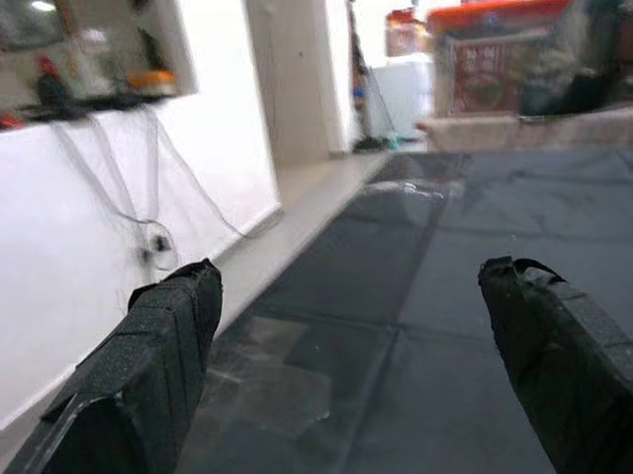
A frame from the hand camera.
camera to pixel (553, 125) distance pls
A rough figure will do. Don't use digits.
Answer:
One hundred three centimetres.
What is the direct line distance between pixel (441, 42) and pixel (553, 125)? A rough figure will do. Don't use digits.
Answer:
Forty-two centimetres.
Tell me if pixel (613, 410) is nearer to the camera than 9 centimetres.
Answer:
Yes.
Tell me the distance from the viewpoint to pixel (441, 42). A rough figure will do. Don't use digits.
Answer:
One hundred twenty-one centimetres.
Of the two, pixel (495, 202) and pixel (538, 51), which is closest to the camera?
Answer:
Pixel (495, 202).
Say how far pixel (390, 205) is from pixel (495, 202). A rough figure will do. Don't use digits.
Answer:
Fifteen centimetres.
